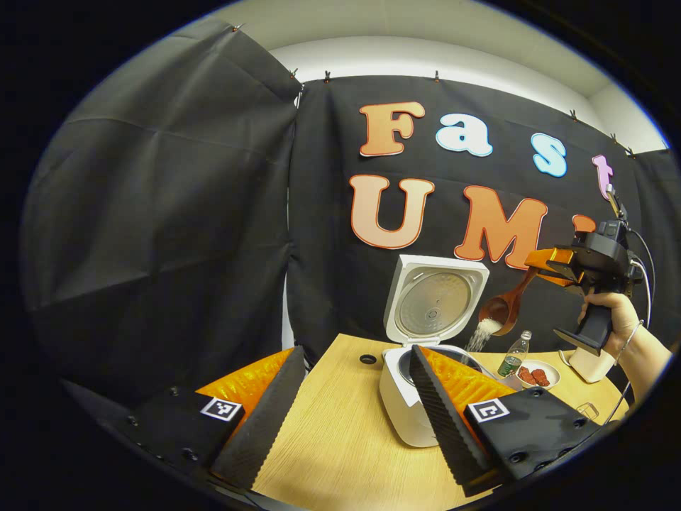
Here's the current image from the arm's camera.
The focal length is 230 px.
**Question:** please estimate depth for the surface at (407, 211)
A: 791 millimetres B: 438 millimetres
**Answer:** A

**Question:** Does the surface at (174, 199) or the surface at (203, 177) sit farther from the camera?
A: the surface at (174, 199) B: the surface at (203, 177)
**Answer:** B

**Question:** depth check: the surface at (281, 264) vs the surface at (486, 160), which is farther
A: the surface at (486, 160) B: the surface at (281, 264)
**Answer:** B

**Question:** Along the viewing direction, how far away is the surface at (434, 97)?
A: 683 millimetres B: 368 millimetres
**Answer:** A

**Question:** Estimate depth: the surface at (282, 123).
A: 498 millimetres B: 805 millimetres C: 308 millimetres
**Answer:** B

